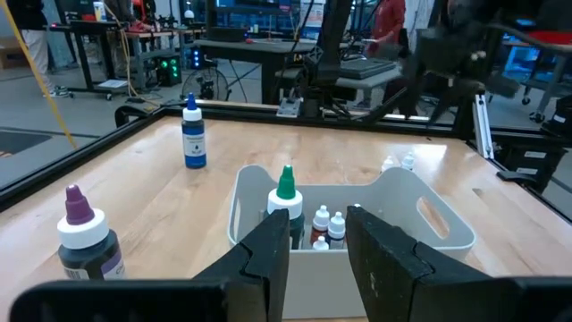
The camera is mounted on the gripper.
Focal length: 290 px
Question: The blue-topped bottle @ (193, 124) right of the gripper? Answer yes or no.
Answer: no

Question: how much to move the arm left or right and up or down so it lines up with the purple-topped bottle @ (88, 251)
(in cm) Number only. Count right and up as positive.
Answer: (-13.9, -6.1)

Question: Distance of the blue-topped bottle @ (193, 124) from the lens? (in cm) Number only.
Answer: 43.2

Question: Quick one: fingertip distance to the green-tipped bottle @ (284, 197)? (in cm) Number only.
Answer: 13.6

Question: depth of the purple-topped bottle @ (88, 251)
(in cm) Number only.
Answer: 18.4

